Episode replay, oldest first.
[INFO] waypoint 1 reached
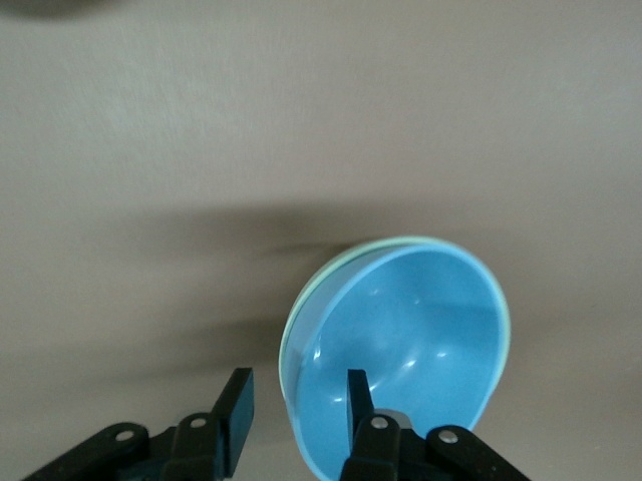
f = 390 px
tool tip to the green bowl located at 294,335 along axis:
32 mm
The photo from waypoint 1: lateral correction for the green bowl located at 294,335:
5 mm left
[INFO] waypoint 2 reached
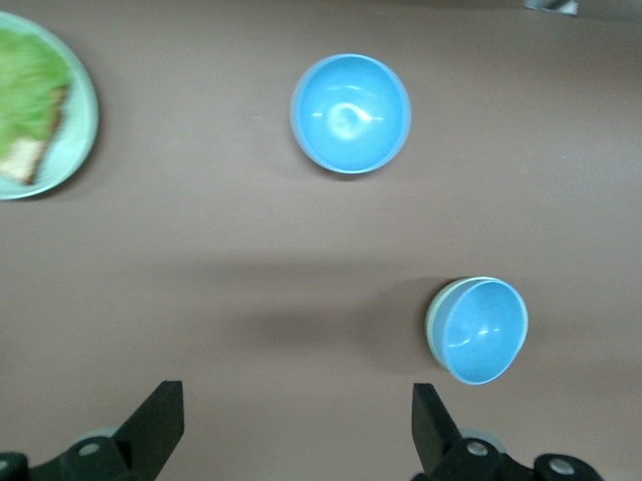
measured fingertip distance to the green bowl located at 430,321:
377 mm
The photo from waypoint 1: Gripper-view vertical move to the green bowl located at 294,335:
Up
